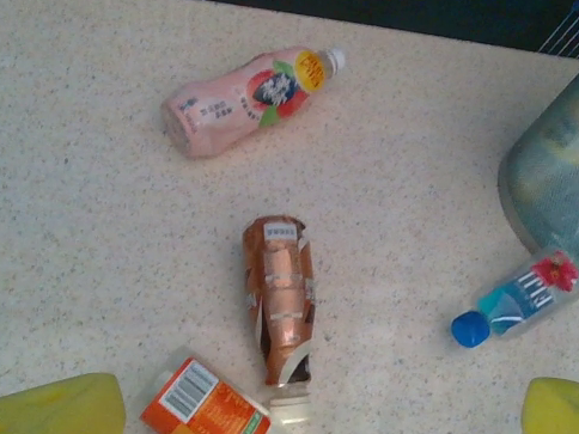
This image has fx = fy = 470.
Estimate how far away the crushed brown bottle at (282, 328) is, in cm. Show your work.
Physical span: about 16.4 cm
Edge pixels: (274, 215), (290, 423)
Span in pixels = sqrt((290 - 274)^2 + (423 - 215)^2) = 209 px
Distance = focal length * physical span / span in pixels = 470 * 16.4 / 209 = 36.9 cm
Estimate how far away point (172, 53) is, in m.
0.520
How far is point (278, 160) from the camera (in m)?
0.494
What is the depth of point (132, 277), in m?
0.399
